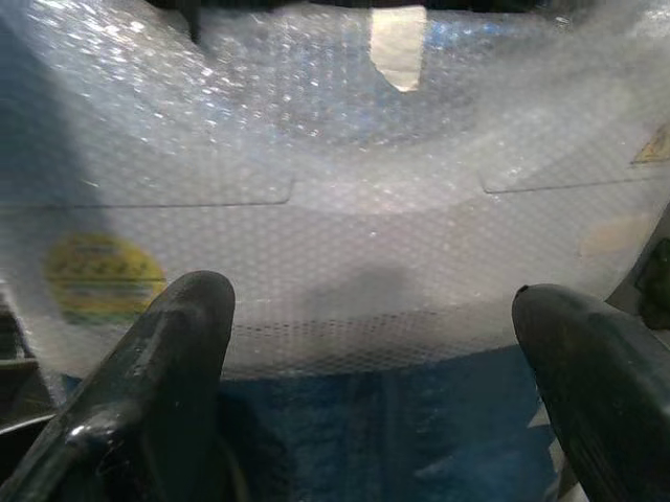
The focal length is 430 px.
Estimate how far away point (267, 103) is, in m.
0.258
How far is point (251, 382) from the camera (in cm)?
38.7
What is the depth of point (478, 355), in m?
0.426
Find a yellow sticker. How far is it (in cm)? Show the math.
Pixel: (99, 274)
Edge pixels: (46, 279), (165, 275)
Apparent span = √((165 - 46)² + (279 - 275)²) = 119 px
Actual span ≈ 8.2 cm
Distance from the camera = focal length × actual span / apparent span = 430 × 8.2 / 119 = 29.6 cm
